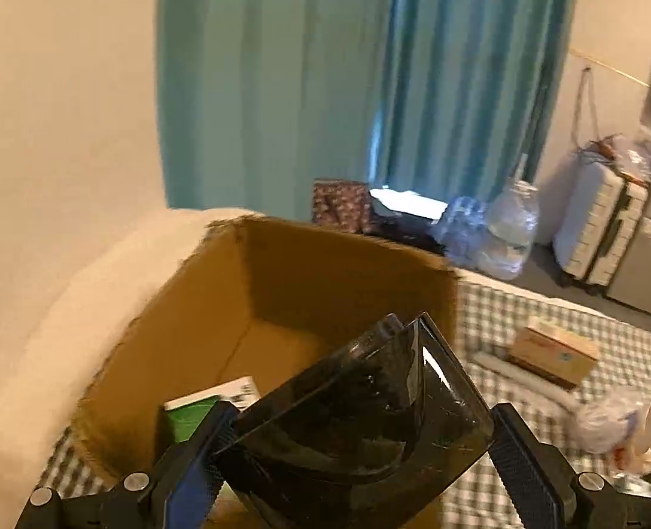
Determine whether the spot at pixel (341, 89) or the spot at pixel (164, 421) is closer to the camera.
spot at pixel (164, 421)
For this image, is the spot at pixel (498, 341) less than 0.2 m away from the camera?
No.
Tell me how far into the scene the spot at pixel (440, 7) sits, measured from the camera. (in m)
1.44
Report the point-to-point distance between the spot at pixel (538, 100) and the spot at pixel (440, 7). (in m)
0.67
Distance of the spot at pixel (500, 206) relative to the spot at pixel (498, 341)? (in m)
1.16
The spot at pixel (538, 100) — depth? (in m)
1.49
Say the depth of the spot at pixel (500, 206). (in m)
1.39
